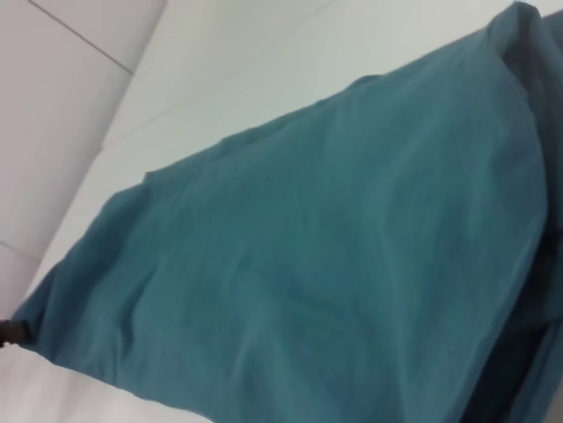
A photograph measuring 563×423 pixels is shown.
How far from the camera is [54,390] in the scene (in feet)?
1.868

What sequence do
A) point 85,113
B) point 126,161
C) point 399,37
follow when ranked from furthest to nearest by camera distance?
1. point 85,113
2. point 126,161
3. point 399,37

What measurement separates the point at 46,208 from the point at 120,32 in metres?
0.380

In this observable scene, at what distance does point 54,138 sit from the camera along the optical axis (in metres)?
0.944

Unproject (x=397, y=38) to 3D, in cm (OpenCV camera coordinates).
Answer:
(8.2, -13.1, 40.0)

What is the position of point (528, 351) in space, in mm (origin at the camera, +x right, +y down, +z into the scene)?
(91, 51, 202)

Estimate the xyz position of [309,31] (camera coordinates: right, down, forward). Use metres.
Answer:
(0.022, -0.180, 0.527)

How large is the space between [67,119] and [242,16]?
1.401 ft

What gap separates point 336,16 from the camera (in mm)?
497

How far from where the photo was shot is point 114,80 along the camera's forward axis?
3.387 ft

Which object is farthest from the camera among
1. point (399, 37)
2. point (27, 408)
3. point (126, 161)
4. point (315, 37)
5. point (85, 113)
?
point (85, 113)

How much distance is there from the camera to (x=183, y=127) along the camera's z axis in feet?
2.223

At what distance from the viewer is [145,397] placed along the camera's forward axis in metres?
0.398

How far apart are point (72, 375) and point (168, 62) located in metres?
0.549

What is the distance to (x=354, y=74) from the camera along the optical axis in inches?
16.53

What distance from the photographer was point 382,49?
1.339 ft

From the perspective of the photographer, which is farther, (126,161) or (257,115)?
(126,161)

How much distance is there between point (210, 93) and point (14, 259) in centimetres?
47.1

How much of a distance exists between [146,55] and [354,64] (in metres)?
0.740

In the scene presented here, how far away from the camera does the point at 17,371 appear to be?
0.695 metres

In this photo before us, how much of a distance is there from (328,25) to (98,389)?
0.396 metres

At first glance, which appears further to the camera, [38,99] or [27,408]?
[38,99]

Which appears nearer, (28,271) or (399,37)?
(399,37)
